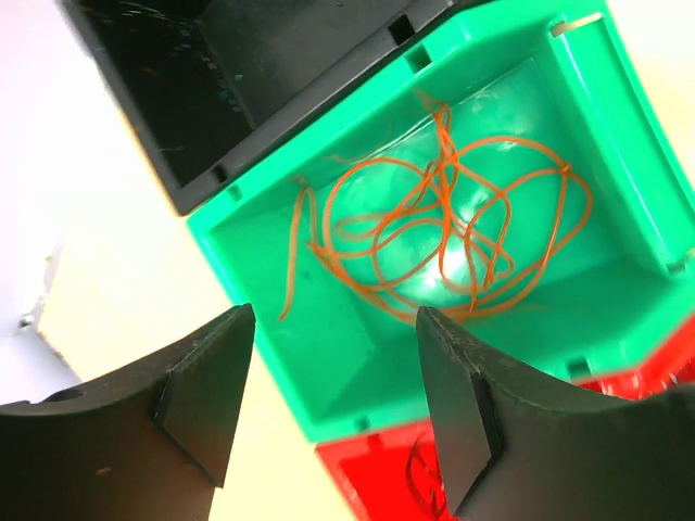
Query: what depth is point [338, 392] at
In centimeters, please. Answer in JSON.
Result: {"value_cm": 21}
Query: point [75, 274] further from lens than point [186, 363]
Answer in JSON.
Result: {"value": true}
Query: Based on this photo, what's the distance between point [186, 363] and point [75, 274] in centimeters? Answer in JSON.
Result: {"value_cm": 34}
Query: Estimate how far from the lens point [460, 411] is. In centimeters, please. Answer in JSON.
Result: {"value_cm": 9}
